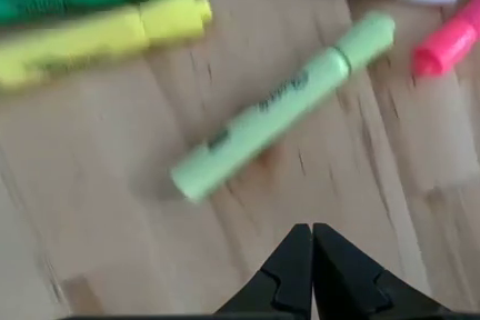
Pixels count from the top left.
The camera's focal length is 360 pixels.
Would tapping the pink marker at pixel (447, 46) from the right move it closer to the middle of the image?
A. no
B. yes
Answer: B. yes
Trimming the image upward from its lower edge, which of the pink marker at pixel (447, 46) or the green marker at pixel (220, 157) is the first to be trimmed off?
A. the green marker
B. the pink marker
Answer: A. the green marker
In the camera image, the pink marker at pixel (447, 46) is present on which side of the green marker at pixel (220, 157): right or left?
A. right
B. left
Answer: A. right
